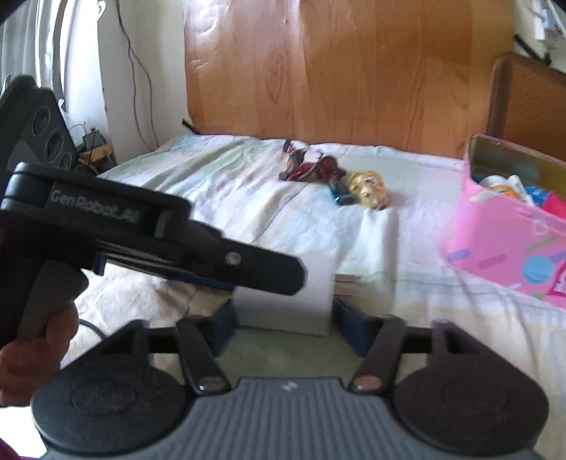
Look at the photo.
[request] In this image, is point <458, 51> over 20 centimetres away from the camera?
[reply] Yep.
[request] What's the distance from my viewpoint to point <468, 120>? (in centimeters) A rough figure will do. Number only.
[reply] 37
[request] Give me the depth of point <489, 90>. (in centimeters) A rough figure will do. Number only.
[reply] 31
[request] Q: distance between point <458, 51> and point <468, 120>? (in centimeters) A rough figure will do. Number only.
[reply] 14
